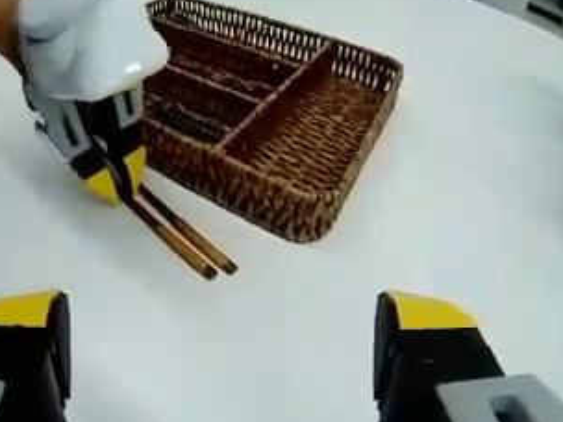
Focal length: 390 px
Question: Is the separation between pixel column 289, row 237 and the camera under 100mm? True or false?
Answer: false

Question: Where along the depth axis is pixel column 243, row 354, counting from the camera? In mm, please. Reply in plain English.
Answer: Approximately 246mm.

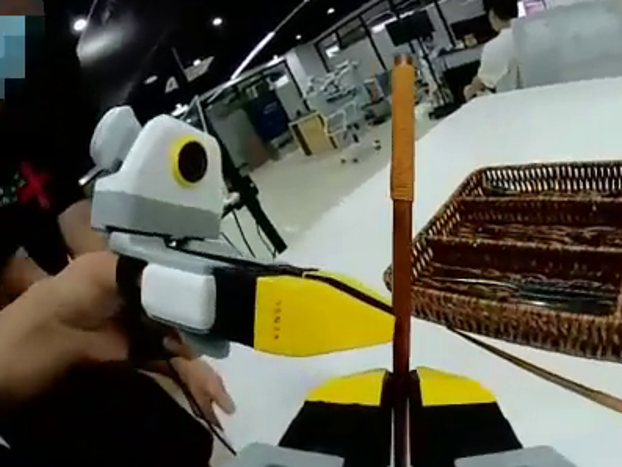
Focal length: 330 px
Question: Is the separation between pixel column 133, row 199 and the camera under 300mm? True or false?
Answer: true

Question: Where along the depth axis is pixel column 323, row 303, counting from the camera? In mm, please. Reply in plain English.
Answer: Approximately 117mm.

